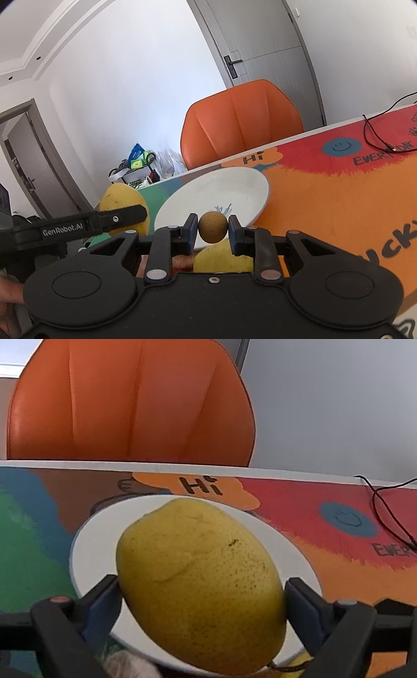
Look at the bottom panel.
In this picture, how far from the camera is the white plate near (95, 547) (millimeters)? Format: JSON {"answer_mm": 284}
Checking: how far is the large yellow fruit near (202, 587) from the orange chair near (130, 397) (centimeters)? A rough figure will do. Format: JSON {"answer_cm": 64}
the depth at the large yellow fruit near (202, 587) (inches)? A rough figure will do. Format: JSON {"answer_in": 5}
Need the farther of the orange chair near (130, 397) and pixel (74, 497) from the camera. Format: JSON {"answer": "orange chair near (130, 397)"}
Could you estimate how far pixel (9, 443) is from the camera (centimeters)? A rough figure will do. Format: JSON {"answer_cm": 57}
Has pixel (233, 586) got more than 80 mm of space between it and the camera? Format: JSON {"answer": true}
